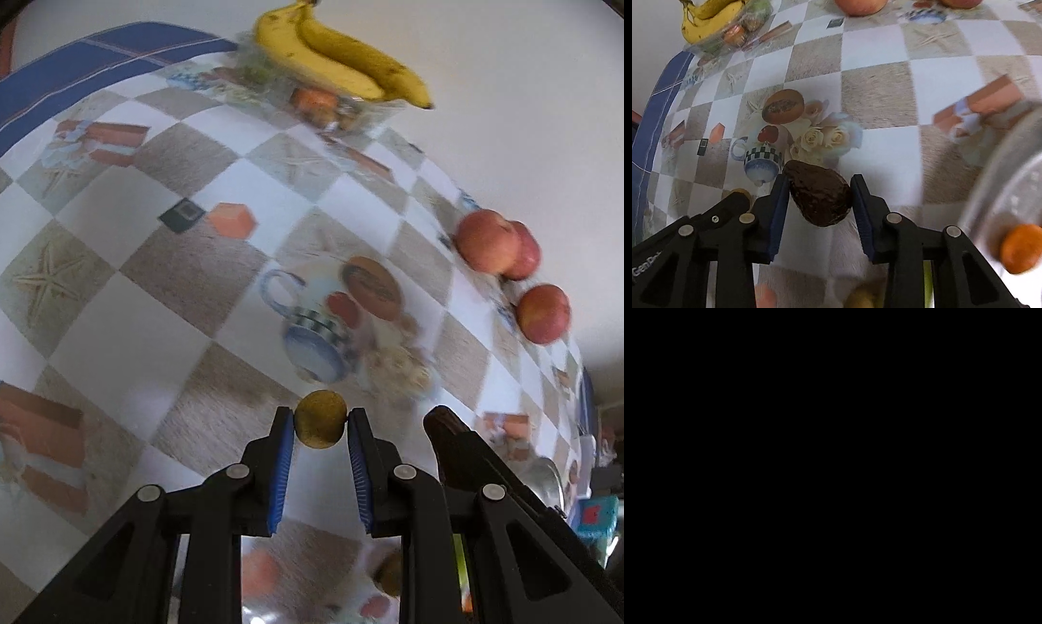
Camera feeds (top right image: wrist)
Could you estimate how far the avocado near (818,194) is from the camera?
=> Approx. 11 cm
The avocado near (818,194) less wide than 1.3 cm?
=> No
